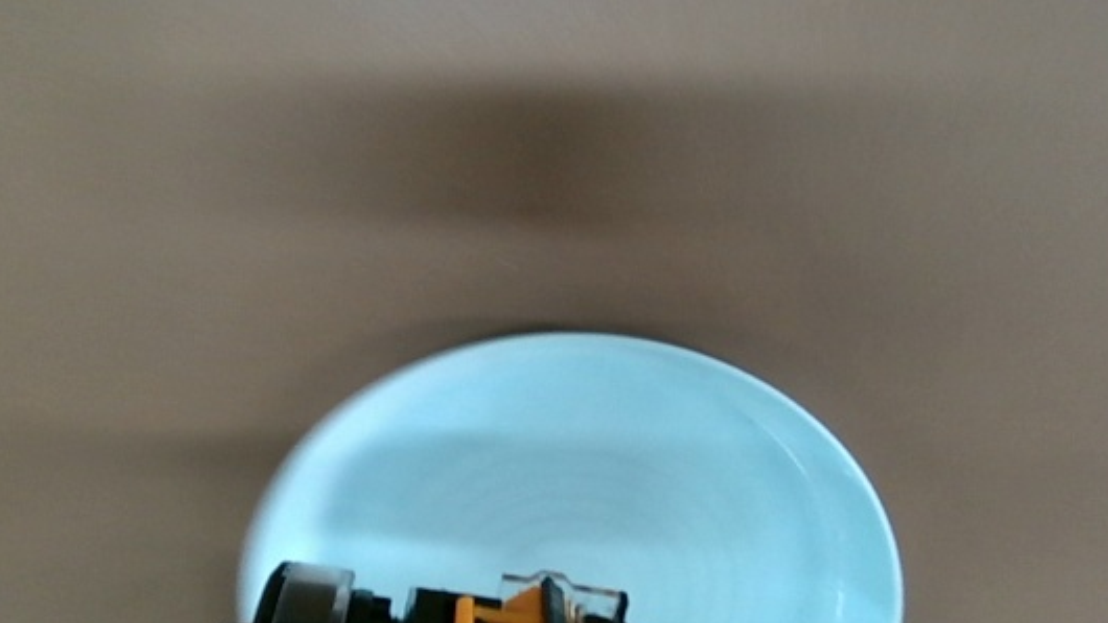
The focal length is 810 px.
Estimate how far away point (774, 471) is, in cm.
22.8
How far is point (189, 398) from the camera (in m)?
0.23
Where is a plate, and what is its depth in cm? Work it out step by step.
Position in the image: (617, 460)
Endpoints: (305, 439), (901, 602)
Apparent size = √((901 − 305)² + (602 − 439)²) = 618 px
Actual size ≈ 17.5 cm
Distance = focal length × actual size / apparent size = 810 × 17.5 / 618 = 22.9 cm
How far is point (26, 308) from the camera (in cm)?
22.6
